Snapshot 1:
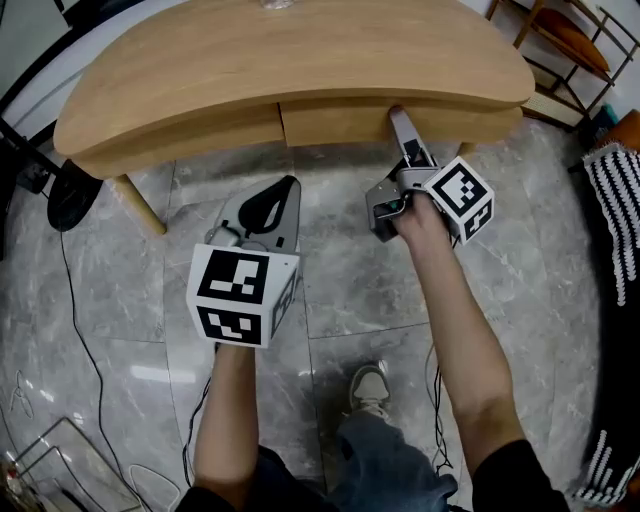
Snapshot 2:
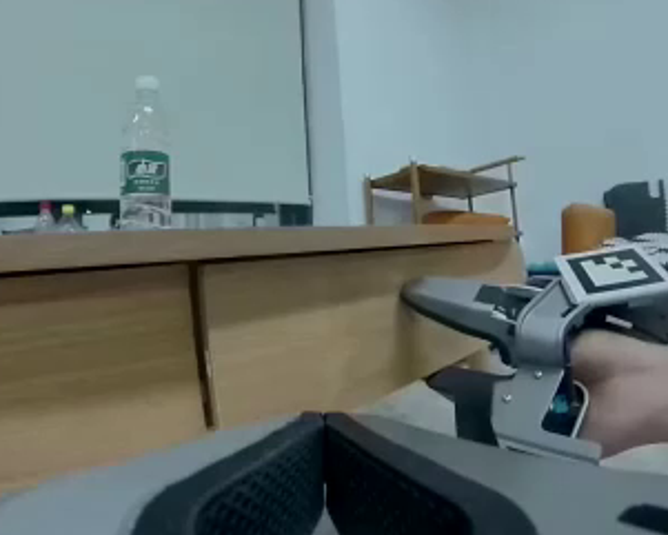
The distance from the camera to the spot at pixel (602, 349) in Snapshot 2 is 169 mm.
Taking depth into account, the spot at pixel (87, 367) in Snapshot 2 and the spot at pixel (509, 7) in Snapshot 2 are 2437 mm apart.
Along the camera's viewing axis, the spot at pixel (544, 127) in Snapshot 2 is 1556 mm out.
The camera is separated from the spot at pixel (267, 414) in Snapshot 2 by 202 mm.
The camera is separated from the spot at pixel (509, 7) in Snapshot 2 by 1560 mm.
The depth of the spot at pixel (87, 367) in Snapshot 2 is 144 mm.
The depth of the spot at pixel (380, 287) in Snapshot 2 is 262 mm.
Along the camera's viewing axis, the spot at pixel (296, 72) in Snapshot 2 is 1340 mm out.
